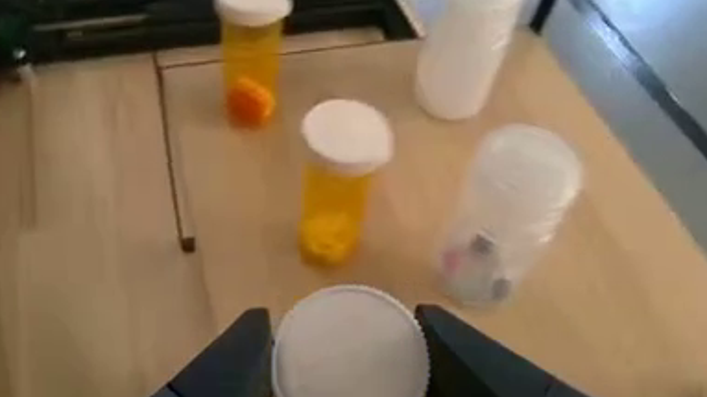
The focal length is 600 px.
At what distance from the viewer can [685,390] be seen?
0.21m

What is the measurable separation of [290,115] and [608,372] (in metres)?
0.16

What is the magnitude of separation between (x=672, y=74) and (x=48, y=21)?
6.750 ft

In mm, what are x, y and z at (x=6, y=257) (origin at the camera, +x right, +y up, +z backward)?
(-223, -38, -360)

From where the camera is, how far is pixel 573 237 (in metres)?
0.25

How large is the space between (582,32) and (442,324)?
2.26m

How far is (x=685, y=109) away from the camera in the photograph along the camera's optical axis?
1.97 metres

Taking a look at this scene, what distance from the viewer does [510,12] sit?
244 mm

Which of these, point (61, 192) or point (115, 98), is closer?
point (61, 192)

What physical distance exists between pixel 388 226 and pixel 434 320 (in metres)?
0.14

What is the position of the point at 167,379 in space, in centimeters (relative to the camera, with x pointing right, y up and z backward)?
(-10.8, -10.4, -33.0)

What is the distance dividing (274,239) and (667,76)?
214.7 centimetres

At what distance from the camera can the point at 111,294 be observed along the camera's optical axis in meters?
0.36

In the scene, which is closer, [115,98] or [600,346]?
[600,346]

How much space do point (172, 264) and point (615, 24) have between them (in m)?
2.19

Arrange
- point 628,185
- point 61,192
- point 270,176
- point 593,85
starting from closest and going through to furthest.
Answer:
point 270,176 < point 628,185 < point 61,192 < point 593,85

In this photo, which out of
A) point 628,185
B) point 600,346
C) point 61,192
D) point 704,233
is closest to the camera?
point 600,346

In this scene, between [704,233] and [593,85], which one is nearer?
[704,233]

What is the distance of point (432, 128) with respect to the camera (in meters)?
0.28

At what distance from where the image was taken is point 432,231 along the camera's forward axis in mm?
239

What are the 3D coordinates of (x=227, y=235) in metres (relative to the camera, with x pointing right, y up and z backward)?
(-0.048, -0.014, -0.223)

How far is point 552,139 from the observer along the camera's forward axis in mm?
189

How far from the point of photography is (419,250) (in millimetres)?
232
